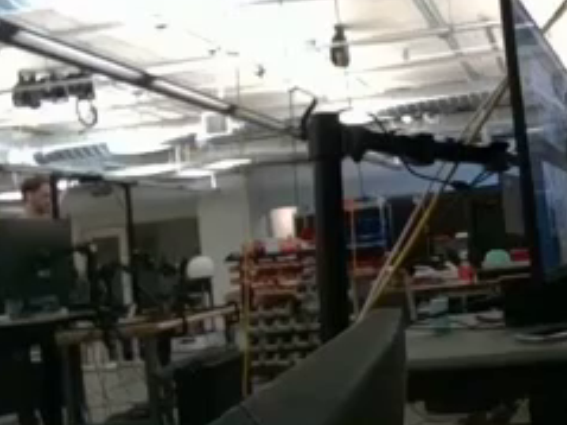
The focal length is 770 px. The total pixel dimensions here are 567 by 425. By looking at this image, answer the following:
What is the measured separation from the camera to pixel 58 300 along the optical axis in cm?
479.4

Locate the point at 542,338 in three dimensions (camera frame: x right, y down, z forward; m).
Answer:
(0.392, 0.194, 1.124)

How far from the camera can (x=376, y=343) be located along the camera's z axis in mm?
91

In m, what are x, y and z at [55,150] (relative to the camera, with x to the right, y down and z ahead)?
(-1.486, -0.421, 5.746)

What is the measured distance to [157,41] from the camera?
5.324 meters

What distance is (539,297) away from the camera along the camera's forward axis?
49.37 inches

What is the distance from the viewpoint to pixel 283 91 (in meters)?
5.691

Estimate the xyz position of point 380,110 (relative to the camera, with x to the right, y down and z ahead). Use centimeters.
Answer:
(69.9, -72.4, 546.0)

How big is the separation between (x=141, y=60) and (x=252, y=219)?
1.283 metres

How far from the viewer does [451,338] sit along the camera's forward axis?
1.299 metres

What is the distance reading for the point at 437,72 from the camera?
17.526ft

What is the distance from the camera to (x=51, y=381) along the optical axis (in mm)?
4043

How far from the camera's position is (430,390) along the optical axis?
3.812ft
